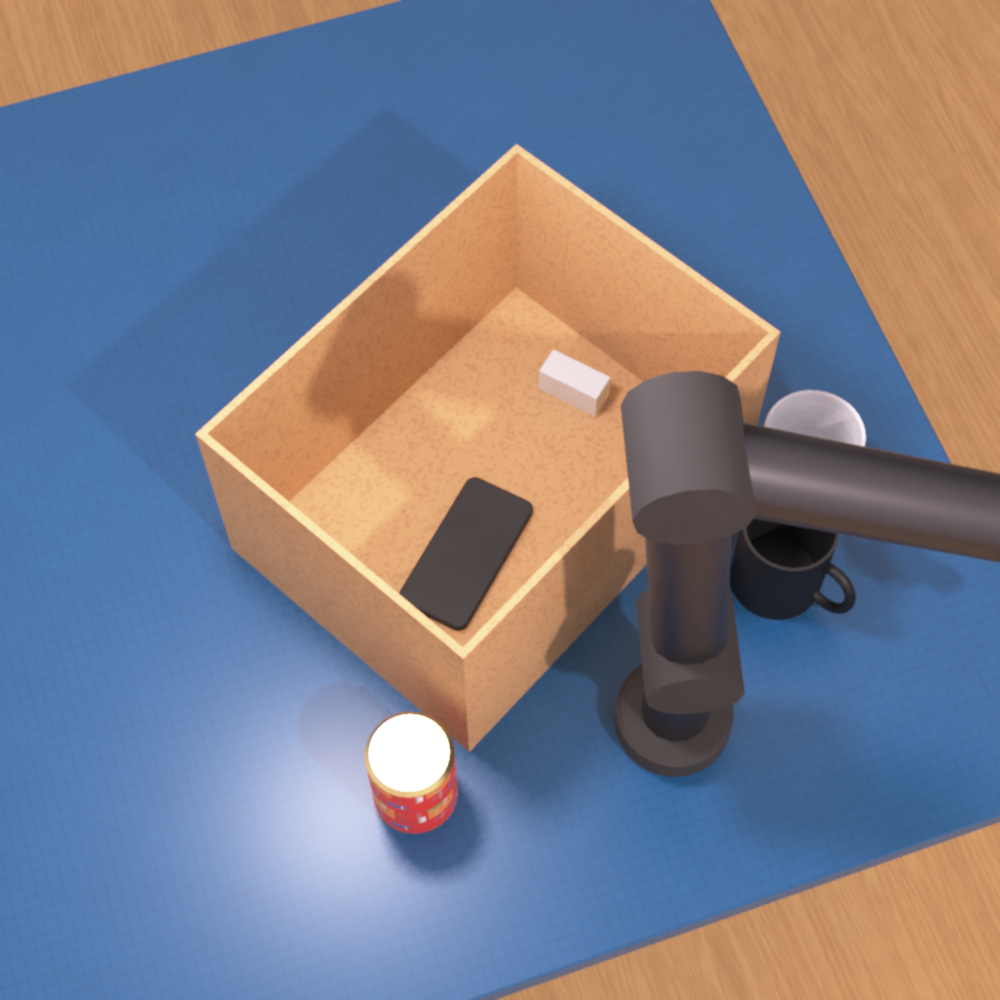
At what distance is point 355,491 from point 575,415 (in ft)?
0.740

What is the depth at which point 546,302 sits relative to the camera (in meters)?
1.794

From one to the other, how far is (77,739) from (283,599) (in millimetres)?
222

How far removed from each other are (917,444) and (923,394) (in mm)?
889

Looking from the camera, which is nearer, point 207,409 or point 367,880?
point 367,880

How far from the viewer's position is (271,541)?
156.8 cm

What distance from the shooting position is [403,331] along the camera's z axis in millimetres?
1672

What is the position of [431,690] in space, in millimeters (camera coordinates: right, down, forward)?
(-58, 162, 1540)

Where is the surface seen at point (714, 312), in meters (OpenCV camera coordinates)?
(0.187, -0.164, 1.578)

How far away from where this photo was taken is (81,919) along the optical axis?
153.3cm

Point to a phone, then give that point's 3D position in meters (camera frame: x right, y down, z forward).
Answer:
[466, 553], at (-0.031, 0.050, 1.675)

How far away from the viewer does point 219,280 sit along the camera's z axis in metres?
1.827

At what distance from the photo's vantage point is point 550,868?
1551 mm

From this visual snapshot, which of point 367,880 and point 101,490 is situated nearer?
point 367,880

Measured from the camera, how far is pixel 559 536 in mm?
1692

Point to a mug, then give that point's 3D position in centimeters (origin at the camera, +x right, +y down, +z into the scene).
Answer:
(781, 584), at (24.7, 7.4, 158.6)

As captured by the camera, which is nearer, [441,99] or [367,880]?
[367,880]

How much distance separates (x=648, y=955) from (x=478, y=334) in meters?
0.875

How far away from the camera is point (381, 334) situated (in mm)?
1639
